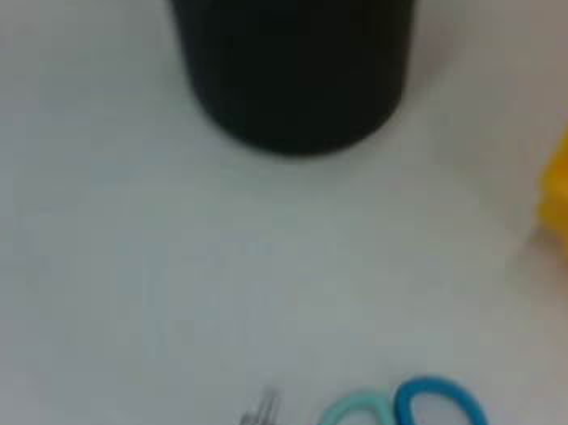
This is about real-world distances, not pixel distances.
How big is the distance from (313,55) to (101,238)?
0.308ft

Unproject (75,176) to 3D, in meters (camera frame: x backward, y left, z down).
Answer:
(-0.326, 0.069, -0.012)

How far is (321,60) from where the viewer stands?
0.278 meters

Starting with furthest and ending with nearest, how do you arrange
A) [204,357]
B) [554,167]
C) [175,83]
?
1. [175,83]
2. [204,357]
3. [554,167]

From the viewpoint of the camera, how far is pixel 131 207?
1.051 ft

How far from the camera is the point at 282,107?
30.0 centimetres

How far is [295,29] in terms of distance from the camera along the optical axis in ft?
0.861

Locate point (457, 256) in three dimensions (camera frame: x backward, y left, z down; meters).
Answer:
(-0.309, -0.055, 0.014)

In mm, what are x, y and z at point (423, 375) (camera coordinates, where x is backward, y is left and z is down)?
(-292, -42, 49)

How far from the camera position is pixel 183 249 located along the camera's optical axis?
1.025 feet

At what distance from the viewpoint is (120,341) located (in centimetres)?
29.9

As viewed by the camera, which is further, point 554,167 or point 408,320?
point 408,320

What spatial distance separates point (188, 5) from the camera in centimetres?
27.3

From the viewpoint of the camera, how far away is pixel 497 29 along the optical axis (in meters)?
0.346

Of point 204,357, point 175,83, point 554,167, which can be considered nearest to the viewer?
point 554,167

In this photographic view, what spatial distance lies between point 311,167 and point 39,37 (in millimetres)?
112

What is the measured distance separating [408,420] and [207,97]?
0.394ft

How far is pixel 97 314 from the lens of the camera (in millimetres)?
304

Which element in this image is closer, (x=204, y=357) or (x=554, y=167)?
(x=554, y=167)

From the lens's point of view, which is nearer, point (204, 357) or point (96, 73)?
point (204, 357)

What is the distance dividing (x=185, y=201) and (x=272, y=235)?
3.1cm

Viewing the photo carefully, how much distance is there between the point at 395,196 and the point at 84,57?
0.122 metres

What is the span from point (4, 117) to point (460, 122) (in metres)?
0.155
